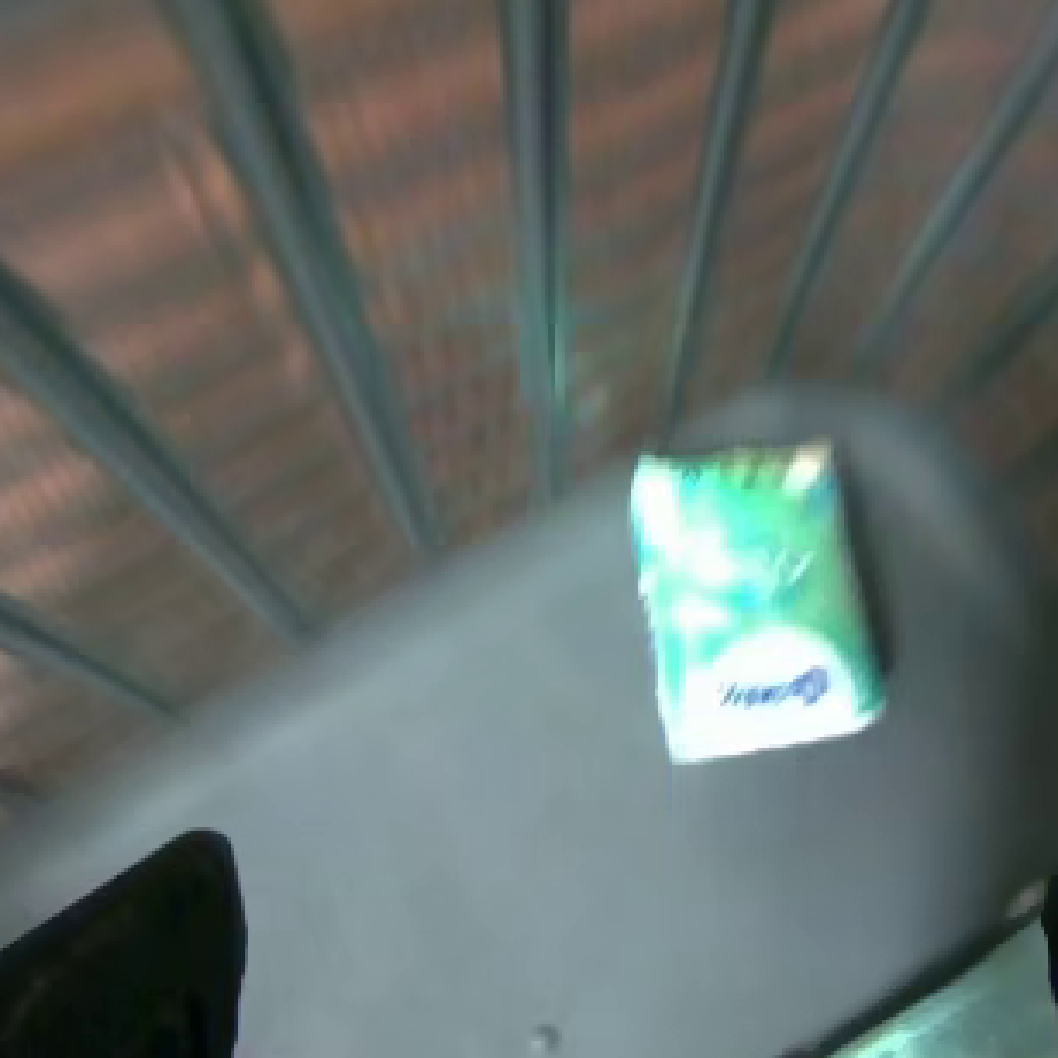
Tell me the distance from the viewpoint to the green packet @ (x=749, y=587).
285 mm
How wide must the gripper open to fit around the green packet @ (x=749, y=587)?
56 mm
